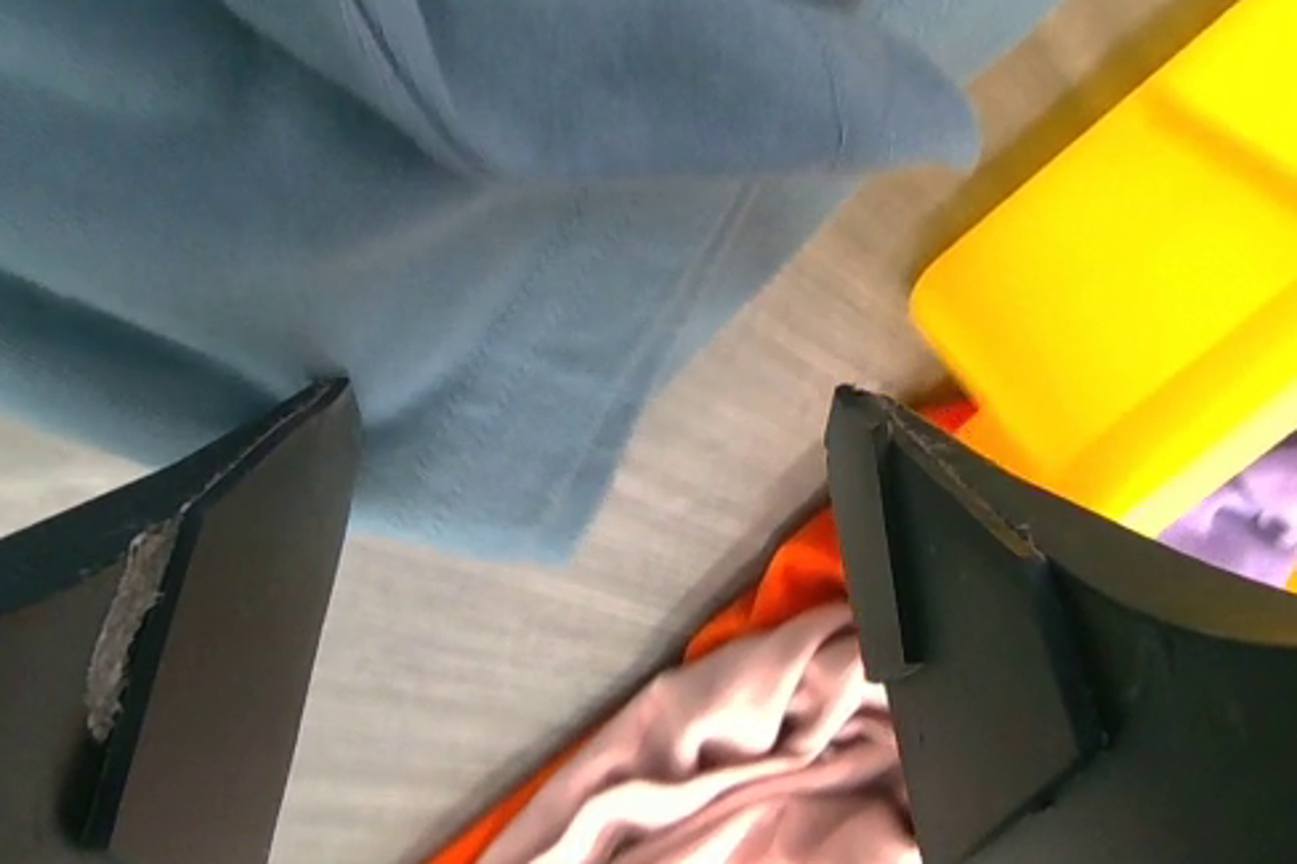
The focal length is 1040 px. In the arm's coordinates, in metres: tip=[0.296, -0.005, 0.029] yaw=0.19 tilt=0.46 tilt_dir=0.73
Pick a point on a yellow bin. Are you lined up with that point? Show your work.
Yellow bin: at (1234, 245)
Spot straight below the gripper: (570, 374)
Offset right in the picture ≈ 0.086 m
Offset up in the picture ≈ 0.024 m
Picture right, in the arm's axes = (cos(yaw), sin(yaw)) = (cos(0.19), sin(0.19)) = (0.982, 0.189)
Picture up, in the arm's axes = (-sin(yaw), cos(yaw)) = (-0.189, 0.982)
Move = offset right · picture right + offset up · picture up = 0.086 · (0.982, 0.189) + 0.024 · (-0.189, 0.982) = (0.080, 0.040) m
New position = tip + move = (0.296, -0.005) + (0.080, 0.040) = (0.376, 0.035) m
Distance to move = √(0.080² + 0.040²) = 0.089 m
Lined up (within 0.02 m)? 0.089 ≥ 0.02, so no
